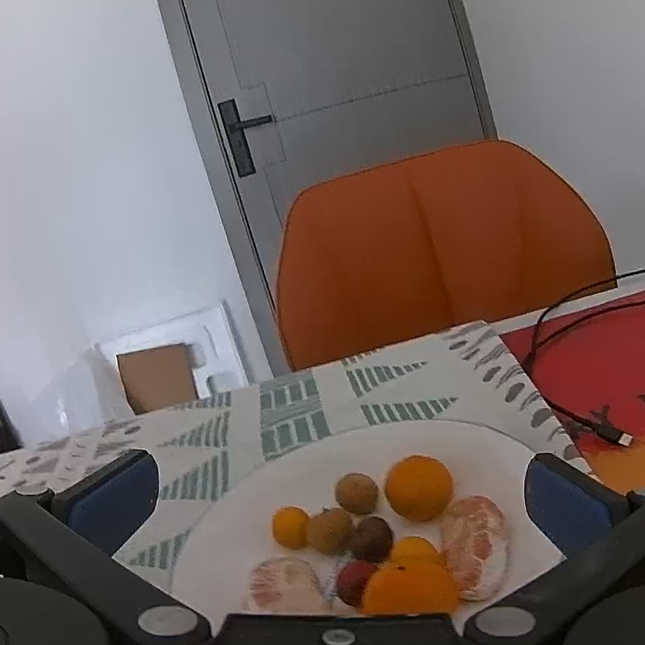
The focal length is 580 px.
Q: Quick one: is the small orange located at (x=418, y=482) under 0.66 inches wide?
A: No.
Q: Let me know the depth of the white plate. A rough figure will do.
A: Approximately 12 inches.
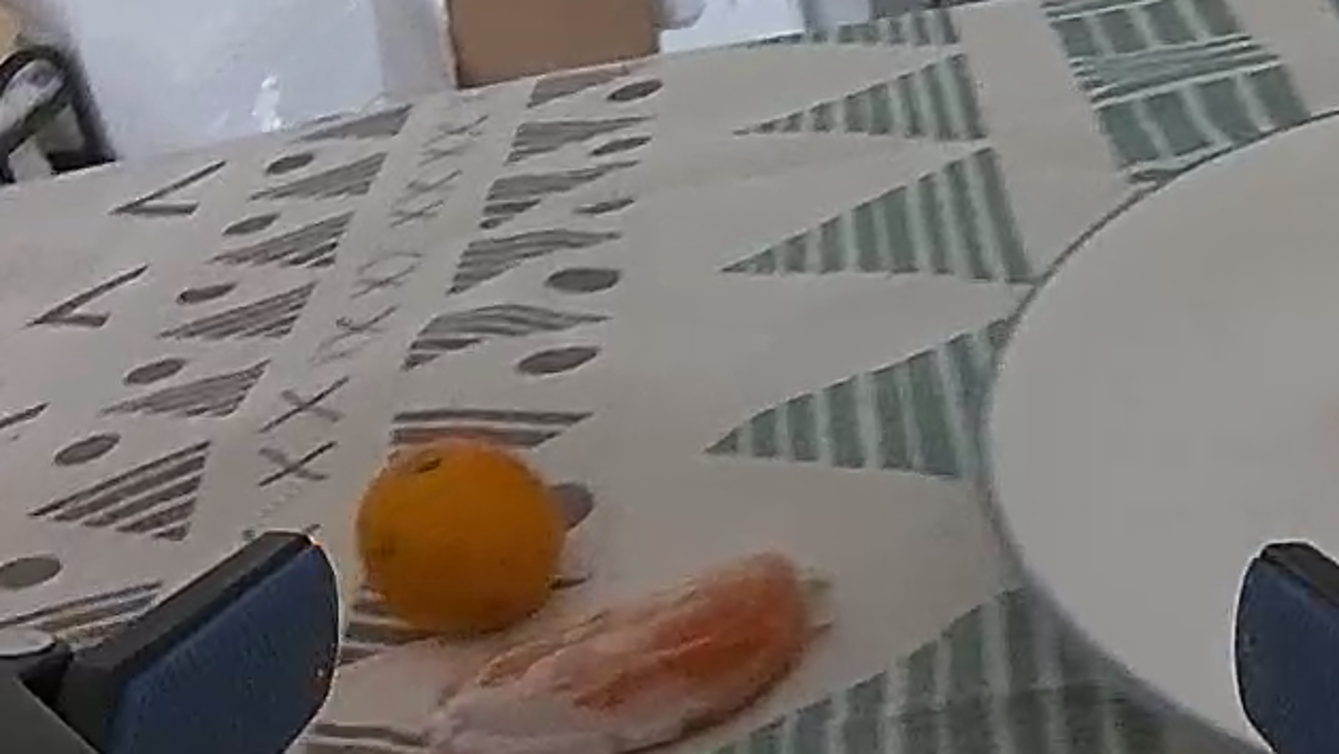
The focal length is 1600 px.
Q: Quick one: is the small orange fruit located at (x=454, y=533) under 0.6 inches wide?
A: No.
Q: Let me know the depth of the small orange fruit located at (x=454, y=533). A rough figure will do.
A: Approximately 11 inches.
